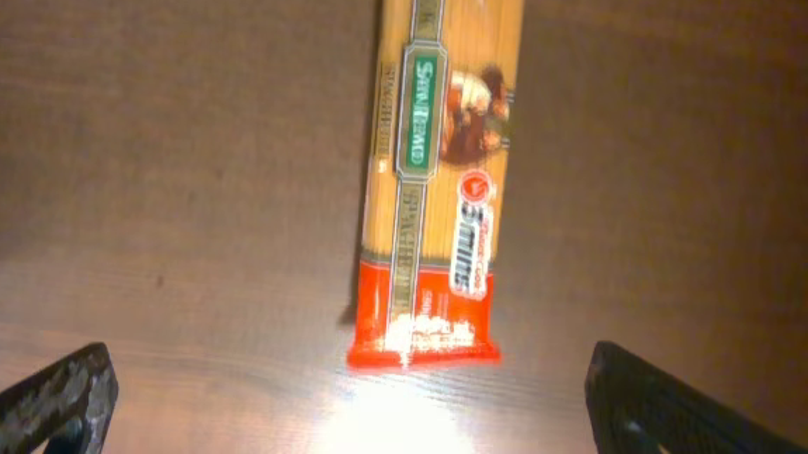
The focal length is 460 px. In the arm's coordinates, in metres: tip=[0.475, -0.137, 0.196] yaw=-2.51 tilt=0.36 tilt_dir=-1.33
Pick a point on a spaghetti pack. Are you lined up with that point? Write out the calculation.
Spaghetti pack: at (432, 159)
Where the gripper would land: (311, 223)
Gap right in the image ≈ 0.071 m
Gap up in the image ≈ 0.042 m
Image right, in the arm's axes = (cos(yaw), sin(yaw)) = (cos(-2.51), sin(-2.51)) = (-0.807, -0.590)
Image up, in the arm's axes = (-sin(yaw), cos(yaw)) = (0.590, -0.807)
Move = gap right * image right + gap up * image up = 0.071 * (-0.807, -0.590) + 0.042 * (0.590, -0.807) = (-0.033, -0.076) m
Target = tip + move = (0.475, -0.137) + (-0.033, -0.076) = (0.442, -0.213) m
Length of the move = sqrt((-0.033)^2 + (-0.076)^2) = 0.083 m
Lined up (within 0.02 m)? 0.083 >= 0.02, so no
